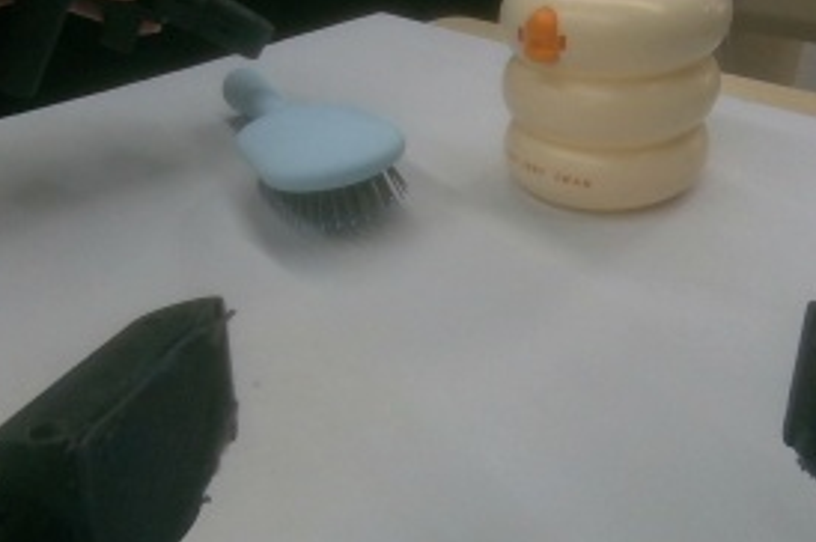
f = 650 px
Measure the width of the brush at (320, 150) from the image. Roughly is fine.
About 6 centimetres, judging by the image.
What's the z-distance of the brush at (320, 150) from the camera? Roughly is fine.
Maybe 30 centimetres.
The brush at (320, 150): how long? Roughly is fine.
9 centimetres end to end.
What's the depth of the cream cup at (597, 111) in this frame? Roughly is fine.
28 centimetres, roughly.
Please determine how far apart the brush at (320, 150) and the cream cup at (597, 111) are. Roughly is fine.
Looks like 13 centimetres.
